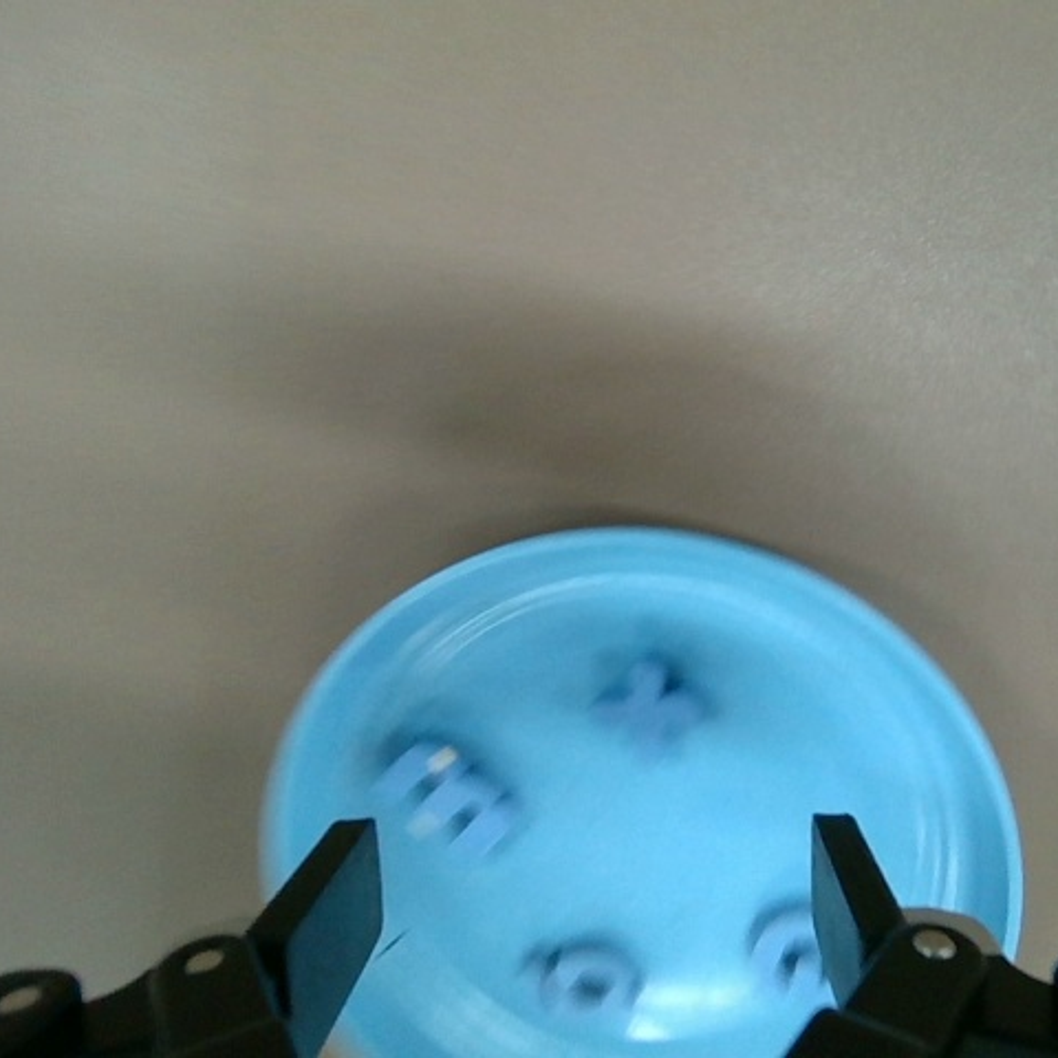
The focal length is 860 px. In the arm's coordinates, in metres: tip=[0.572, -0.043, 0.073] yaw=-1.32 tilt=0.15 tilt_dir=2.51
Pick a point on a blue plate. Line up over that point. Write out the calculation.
Blue plate: pixel (594, 732)
Going straight down, the gripper lands at: (638, 697)
Error right in the image ≈ -0.013 m
Error up in the image ≈ -0.011 m
Image right, in the arm's axes = (cos(yaw), sin(yaw)) = (cos(-1.32), sin(-1.32)) = (0.248, -0.969)
Image up, in the arm's axes = (-sin(yaw), cos(yaw)) = (0.969, 0.248)
Move = error right * image right + error up * image up = -0.013 * (0.248, -0.969) + (-0.011) * (0.969, 0.248) = (-0.014, 0.010) m
New position = tip + move = (0.572, -0.043) + (-0.014, 0.010) = (0.558, -0.033) m
Distance to move = sqrt((-0.014)^2 + 0.010^2) = 0.017 m
Lined up already (within 0.02 m)? 0.017 < 0.02, so yes
